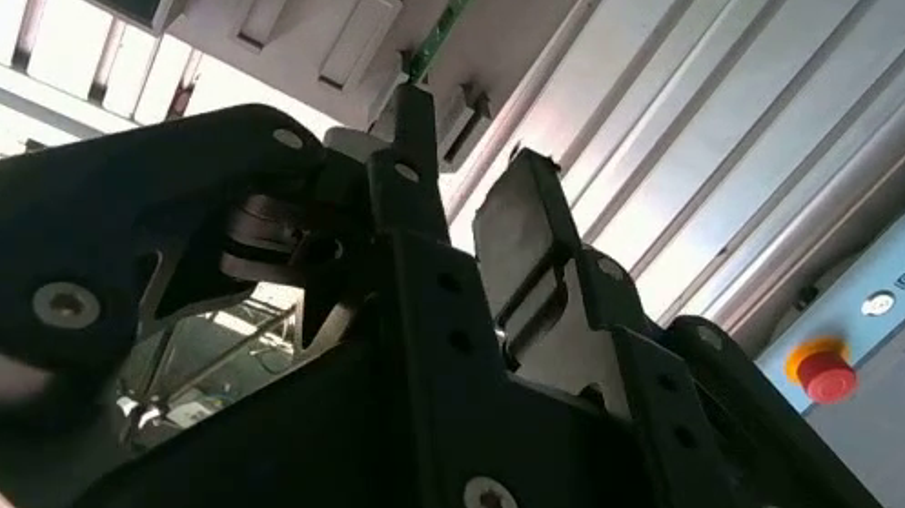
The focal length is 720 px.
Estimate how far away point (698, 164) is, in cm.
39.6
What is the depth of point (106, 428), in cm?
7.2
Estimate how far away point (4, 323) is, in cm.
6.6
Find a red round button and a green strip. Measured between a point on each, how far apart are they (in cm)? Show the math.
Red round button: pixel (829, 377), depth ~ 39.9 cm
Green strip: pixel (425, 55), depth ~ 34.5 cm
Offset across the image ~ 28.2 cm
Depth offset = 39.9 - 34.5 = 5.4 cm
Straight-line distance = sqrt(offset across the image**2 + depth offset**2) = sqrt(28.2**2 + 5.4**2) = 28.7 cm
